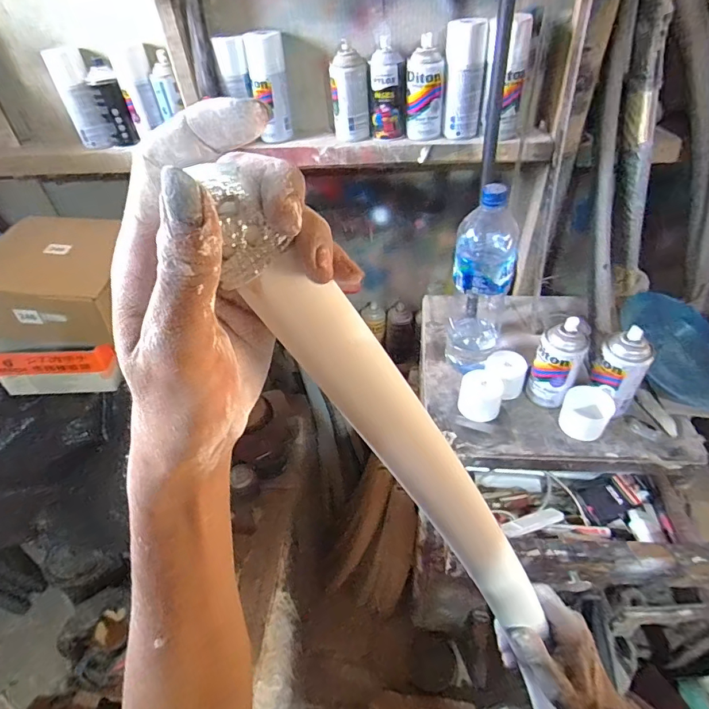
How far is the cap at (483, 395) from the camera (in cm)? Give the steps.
Edges: (480, 369), (480, 423)
Actual size ≈ 8.5 cm
Size in the image = 423 − 369 = 54 px
Focal length ≈ 440 px
Depth = focal length × actual size / size in the image = 440 × 8.5 / 54 = 69.3 cm
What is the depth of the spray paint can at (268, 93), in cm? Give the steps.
Edges: (260, 30), (279, 143)
Actual size ≈ 20.5 cm
Size in the image = √((279 − 260)² + (143 − 30)²) = 115 px
Depth = focal length × actual size / size in the image = 440 × 20.5 / 115 = 78.4 cm
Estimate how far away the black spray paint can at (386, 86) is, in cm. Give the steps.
Edges: (386, 34), (386, 139)
Actual size ≈ 18.6 cm
Size in the image = 139 − 34 = 105 px
Depth = focal length × actual size / size in the image = 440 × 18.6 / 105 = 77.9 cm
